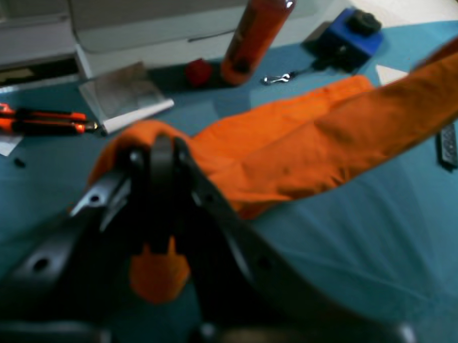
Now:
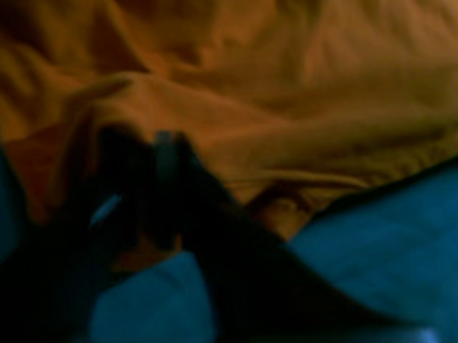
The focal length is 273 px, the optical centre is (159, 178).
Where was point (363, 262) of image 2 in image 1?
out of view
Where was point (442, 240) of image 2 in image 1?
out of view
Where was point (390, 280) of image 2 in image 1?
out of view
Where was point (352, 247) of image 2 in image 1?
out of view
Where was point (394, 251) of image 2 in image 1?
out of view
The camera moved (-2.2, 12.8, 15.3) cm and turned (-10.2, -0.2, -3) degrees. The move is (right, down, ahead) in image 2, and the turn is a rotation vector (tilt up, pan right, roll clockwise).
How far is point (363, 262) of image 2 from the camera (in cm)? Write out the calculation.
In image 1: out of view, so can't triangulate
Estimated depth ≈ 18.3 cm
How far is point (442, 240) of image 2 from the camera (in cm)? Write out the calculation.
In image 1: out of view, so can't triangulate
Estimated depth ≈ 19.4 cm
